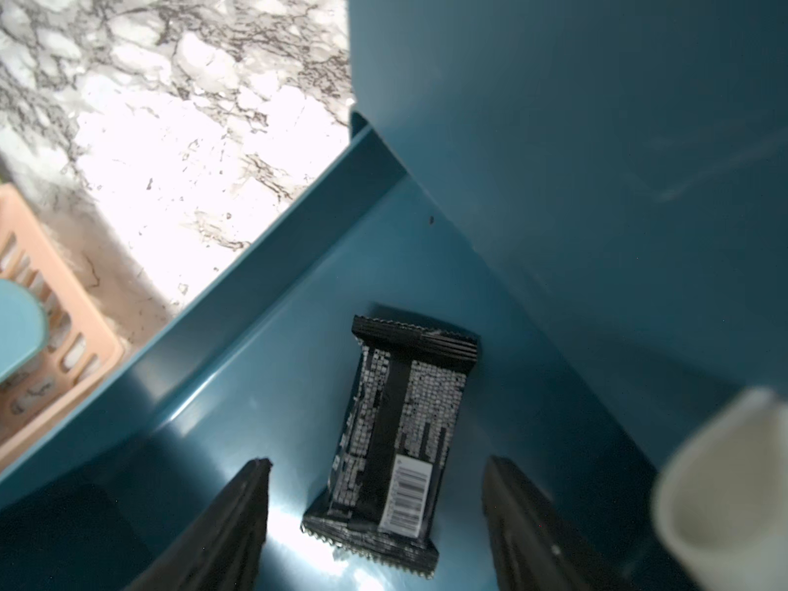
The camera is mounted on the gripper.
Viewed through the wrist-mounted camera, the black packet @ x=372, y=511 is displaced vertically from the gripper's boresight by 36 mm down.
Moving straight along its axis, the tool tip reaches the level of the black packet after 14 mm.
